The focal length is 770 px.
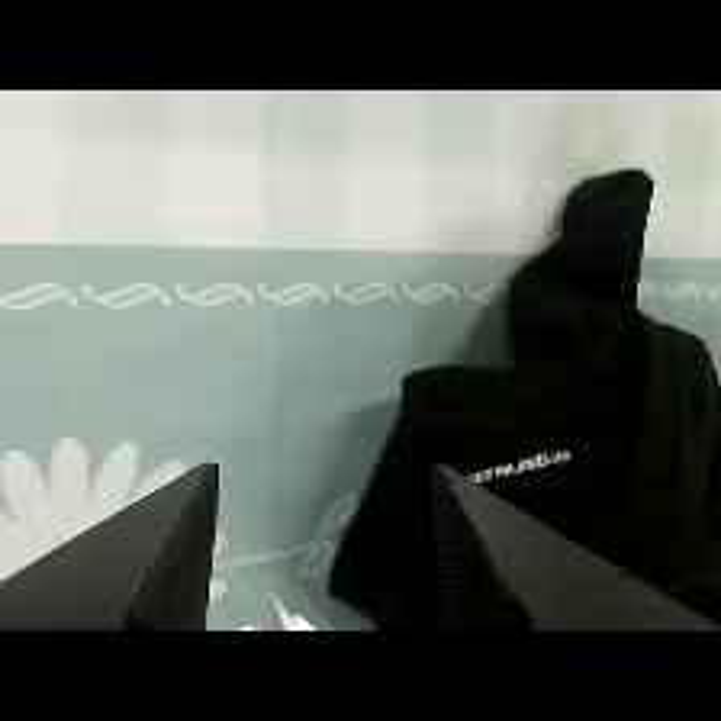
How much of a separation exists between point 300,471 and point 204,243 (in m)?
0.105

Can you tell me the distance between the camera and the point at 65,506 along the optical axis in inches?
11.24

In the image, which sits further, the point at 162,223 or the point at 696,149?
the point at 696,149

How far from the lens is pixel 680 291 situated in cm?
43.4

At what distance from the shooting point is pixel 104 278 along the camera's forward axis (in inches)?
11.16

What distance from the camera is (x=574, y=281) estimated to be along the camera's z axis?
37.1 centimetres

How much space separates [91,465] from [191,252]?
0.291 feet

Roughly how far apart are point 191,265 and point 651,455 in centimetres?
21.1

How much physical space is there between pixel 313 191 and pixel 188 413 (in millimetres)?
105

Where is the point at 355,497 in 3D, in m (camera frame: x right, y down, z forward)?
(0.009, 0.056, 0.348)

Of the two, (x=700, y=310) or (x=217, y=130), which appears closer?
(x=217, y=130)

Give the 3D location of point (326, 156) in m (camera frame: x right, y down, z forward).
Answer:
(-0.004, -0.090, 0.322)

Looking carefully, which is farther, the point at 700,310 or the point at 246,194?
the point at 700,310

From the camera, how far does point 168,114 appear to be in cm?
28.9

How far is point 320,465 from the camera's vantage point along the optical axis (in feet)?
1.103

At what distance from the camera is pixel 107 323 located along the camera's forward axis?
286mm

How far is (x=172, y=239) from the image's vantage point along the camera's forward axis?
0.965 feet

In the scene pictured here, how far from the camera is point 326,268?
32.7cm

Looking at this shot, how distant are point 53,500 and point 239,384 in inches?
3.26

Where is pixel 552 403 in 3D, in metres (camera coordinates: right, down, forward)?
(0.096, 0.014, 0.344)

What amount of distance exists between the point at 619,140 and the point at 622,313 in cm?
9.9
